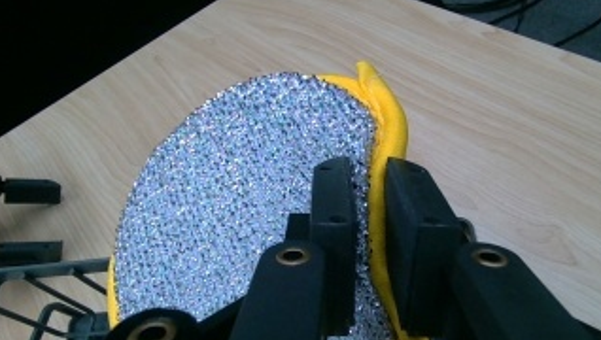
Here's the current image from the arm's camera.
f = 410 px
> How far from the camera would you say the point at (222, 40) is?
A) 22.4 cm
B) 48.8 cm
B
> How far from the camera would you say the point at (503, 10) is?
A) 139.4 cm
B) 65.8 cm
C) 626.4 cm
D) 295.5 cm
A
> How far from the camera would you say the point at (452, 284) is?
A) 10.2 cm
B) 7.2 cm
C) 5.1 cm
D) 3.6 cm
B
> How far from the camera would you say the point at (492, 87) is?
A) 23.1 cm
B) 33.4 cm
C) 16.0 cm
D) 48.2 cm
B
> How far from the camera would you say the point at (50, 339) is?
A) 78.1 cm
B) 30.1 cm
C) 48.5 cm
B
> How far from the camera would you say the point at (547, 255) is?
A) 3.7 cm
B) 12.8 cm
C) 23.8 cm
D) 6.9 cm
C
